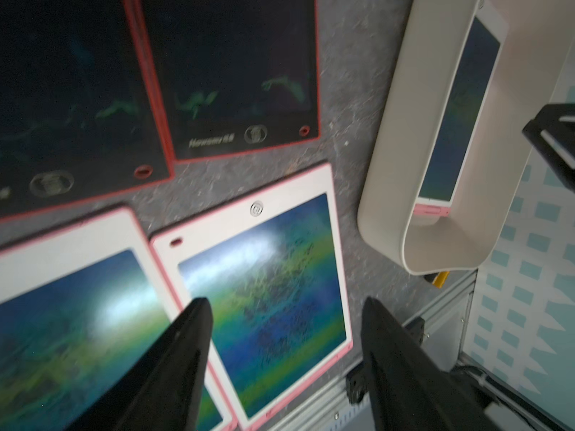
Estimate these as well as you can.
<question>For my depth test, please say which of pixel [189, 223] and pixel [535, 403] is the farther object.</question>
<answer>Pixel [535, 403] is further.</answer>
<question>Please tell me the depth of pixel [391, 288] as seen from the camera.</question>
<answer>Depth: 393mm.</answer>
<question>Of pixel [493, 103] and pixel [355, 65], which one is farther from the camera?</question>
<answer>The farther one is pixel [493, 103].</answer>
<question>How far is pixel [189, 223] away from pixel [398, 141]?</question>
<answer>225mm or so.</answer>
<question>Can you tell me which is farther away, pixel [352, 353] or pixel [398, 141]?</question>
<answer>Pixel [352, 353] is farther.</answer>
